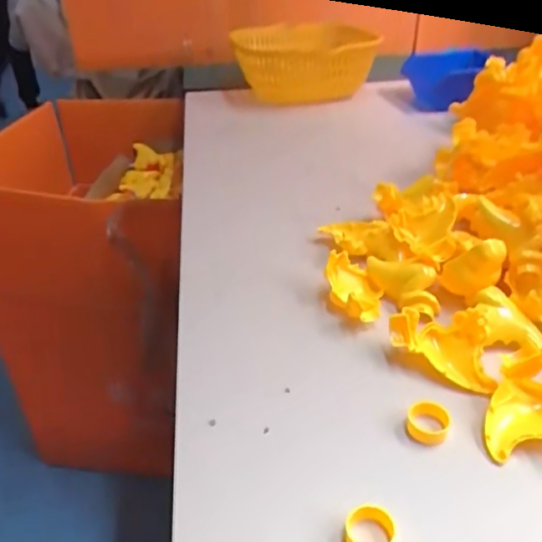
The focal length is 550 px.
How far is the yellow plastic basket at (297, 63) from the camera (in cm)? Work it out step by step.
Edges: (231, 44), (381, 38)
True size ≈ 24.6 cm
Apparent size = sqrt((381 - 231)^2 + (44 - 38)^2) = 150 px
Distance from the camera = focal length * true size / apparent size = 550 * 24.6 / 150 = 90.2 cm
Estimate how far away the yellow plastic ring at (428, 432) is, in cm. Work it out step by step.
Edges: (404, 423), (450, 423)
True size ≈ 2.9 cm
Apparent size = 450 - 404 = 46 px
Distance from the camera = focal length * true size / apparent size = 550 * 2.9 / 46 = 34.7 cm
